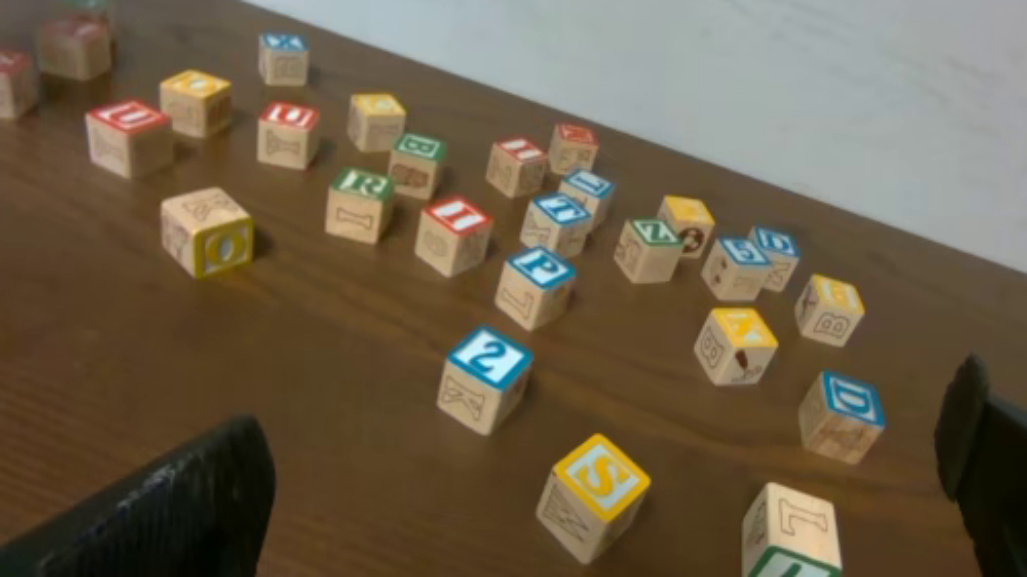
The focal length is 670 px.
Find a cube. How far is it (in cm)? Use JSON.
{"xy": [204, 220], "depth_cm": 31.7}
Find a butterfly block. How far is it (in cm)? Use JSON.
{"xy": [539, 278], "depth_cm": 34.9}
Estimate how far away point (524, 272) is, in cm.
35.0
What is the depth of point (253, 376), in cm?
28.8
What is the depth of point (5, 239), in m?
0.311
